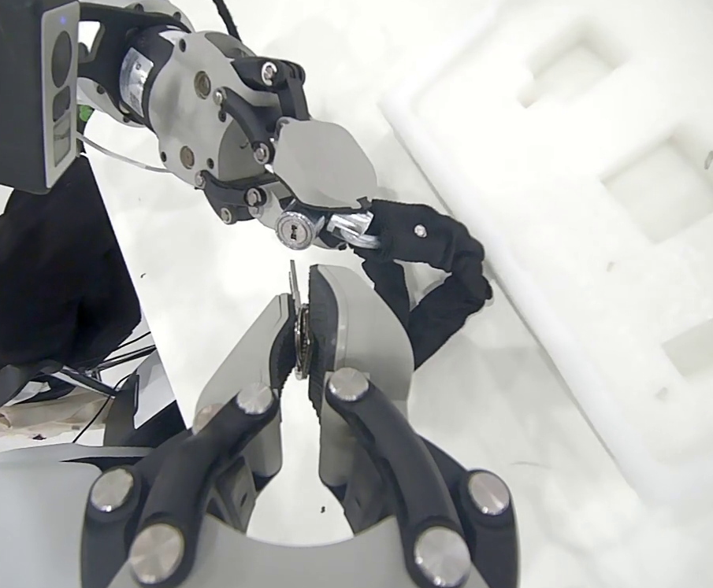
In this image, the depth of the white foam tray at <629, 153> is roughly twenty-three centimetres.
Looking at pixel <459, 415> and pixel <106, 142>, the one further back is pixel <106, 142>.
Measured from the camera, pixel <614, 373> is twenty-two centimetres away.
From where the picture was taken, pixel <85, 434> is about eighty-seven centimetres away.
